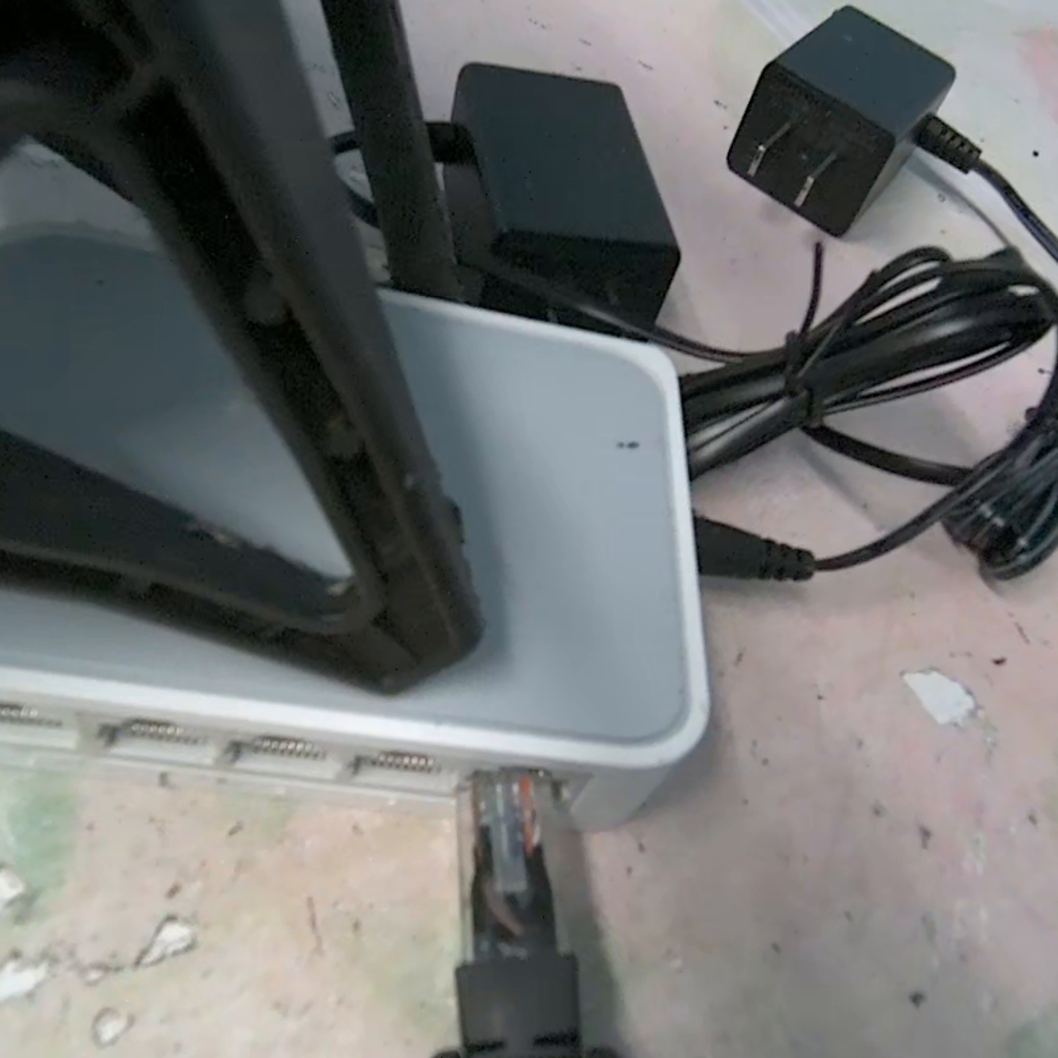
- Any idea how wide the plug @ (857, 83) is? Give it in centimeters. A rough figure will do. Just the number.
= 4
- Can you tell how far the plug @ (857, 83) is from the camera? Give it in centimeters. A rough figure will do. Just the number.
= 21
- What is the longest dimension of the plug @ (857, 83)? Give it in centimeters. A rough figure will do. Just the number.
= 5
